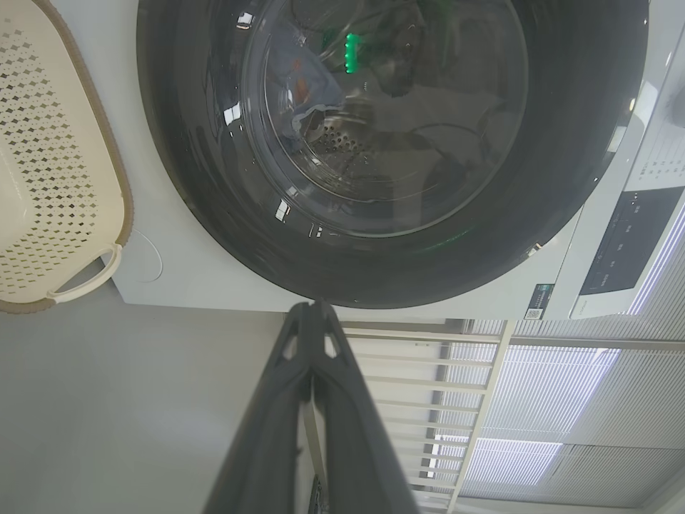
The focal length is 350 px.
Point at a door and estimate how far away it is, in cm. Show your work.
Location: (186, 142)
Edges: (159, 154), (607, 154)
Apparent size = 607 - 159 = 448 px
Real size ~ 44.0 cm
Depth = focal length * real size / apparent size = 350 * 44.0 / 448 = 34.4 cm
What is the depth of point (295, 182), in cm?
42.4
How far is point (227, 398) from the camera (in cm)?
101.4
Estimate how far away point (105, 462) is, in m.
0.560
